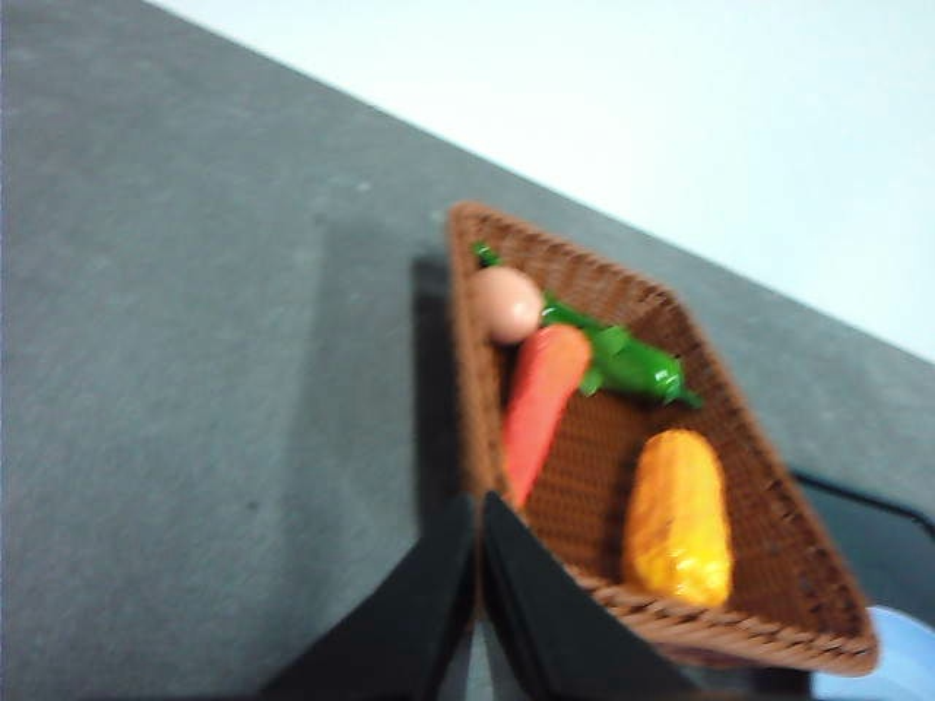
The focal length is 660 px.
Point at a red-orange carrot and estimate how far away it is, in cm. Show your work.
Location: (538, 408)
Edge pixels: (509, 402), (559, 424)
Size in pixels = sqrt((559 - 509)**2 + (424 - 402)**2) = 55 px
Real size ~ 2.8 cm
Distance = focal length * real size / size in pixels = 660 * 2.8 / 55 = 33.6 cm
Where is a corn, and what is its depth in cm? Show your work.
Location: (681, 517)
Edge pixels: (626, 517), (726, 517)
Size in pixels = 726 - 626 = 100 px
Real size ~ 4.7 cm
Distance = focal length * real size / size in pixels = 660 * 4.7 / 100 = 31.0 cm
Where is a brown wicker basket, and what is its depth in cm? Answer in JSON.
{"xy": [482, 367], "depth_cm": 30.0}
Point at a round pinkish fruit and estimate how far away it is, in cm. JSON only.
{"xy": [509, 304], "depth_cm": 39.9}
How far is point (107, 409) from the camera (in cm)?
26.5
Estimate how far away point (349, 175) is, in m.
0.542
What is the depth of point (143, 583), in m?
0.222
